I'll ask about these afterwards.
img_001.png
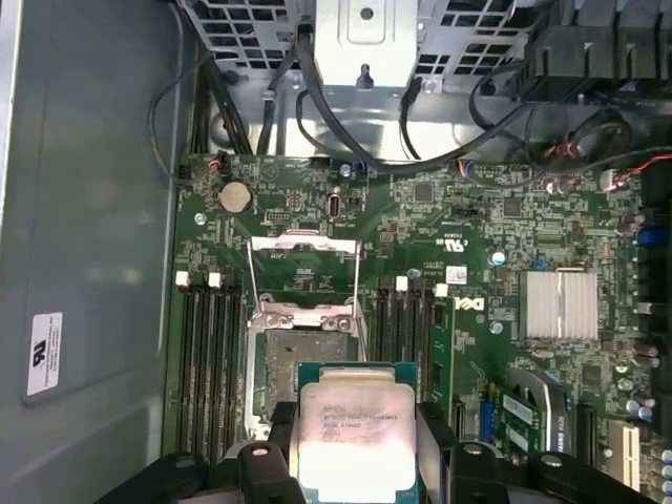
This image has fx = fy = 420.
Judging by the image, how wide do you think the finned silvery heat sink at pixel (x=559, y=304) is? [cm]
4.6 centimeters
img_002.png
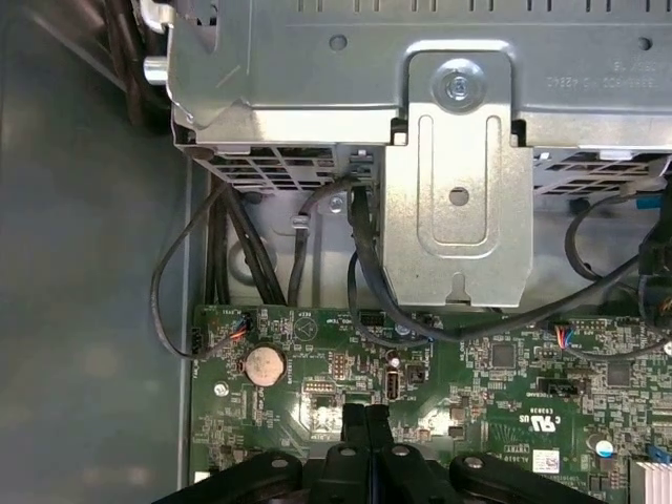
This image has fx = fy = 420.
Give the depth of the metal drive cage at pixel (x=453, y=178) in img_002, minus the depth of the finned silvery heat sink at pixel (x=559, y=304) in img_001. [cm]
-12.0 centimeters
